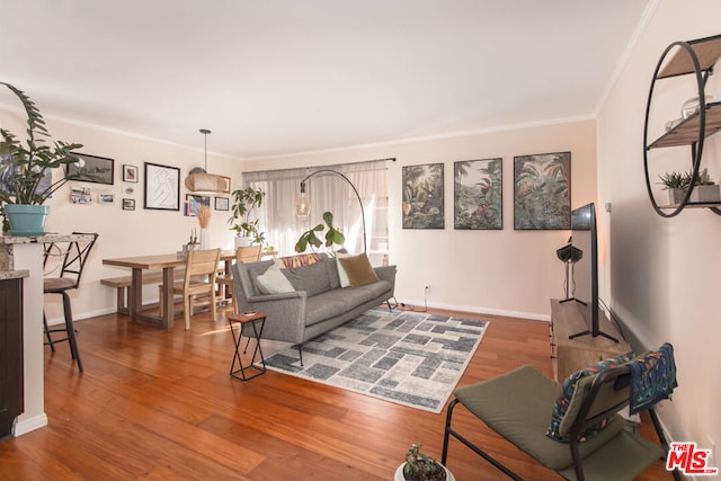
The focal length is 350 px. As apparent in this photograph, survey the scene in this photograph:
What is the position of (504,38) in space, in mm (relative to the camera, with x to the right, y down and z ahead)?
(1040, -1460, 2518)

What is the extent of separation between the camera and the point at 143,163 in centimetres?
515

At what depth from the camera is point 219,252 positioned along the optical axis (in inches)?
175

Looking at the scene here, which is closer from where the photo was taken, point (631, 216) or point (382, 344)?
point (631, 216)

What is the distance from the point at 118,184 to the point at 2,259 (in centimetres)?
318

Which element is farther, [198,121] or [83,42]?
[198,121]

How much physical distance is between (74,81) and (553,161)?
520 centimetres

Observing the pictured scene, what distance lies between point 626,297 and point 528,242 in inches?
71.3

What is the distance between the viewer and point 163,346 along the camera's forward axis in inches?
139

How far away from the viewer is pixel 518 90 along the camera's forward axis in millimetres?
3449

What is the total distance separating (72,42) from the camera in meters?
2.53

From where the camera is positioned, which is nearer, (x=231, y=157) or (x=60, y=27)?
(x=60, y=27)

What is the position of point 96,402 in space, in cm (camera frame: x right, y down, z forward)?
(-183, 112, 241)

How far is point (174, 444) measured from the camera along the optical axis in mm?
1962

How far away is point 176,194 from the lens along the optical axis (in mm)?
5578

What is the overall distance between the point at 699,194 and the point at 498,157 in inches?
141

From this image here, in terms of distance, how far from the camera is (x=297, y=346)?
353cm

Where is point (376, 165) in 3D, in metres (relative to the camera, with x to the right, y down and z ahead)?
(0.26, -1.19, 5.50)

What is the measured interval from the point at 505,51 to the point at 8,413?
13.2ft

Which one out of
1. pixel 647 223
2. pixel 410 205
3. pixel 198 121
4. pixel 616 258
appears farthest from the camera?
pixel 410 205

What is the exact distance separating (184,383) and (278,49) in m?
2.68

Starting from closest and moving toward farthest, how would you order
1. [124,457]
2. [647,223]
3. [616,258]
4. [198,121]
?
[124,457], [647,223], [616,258], [198,121]

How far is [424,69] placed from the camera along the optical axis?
2.99 metres
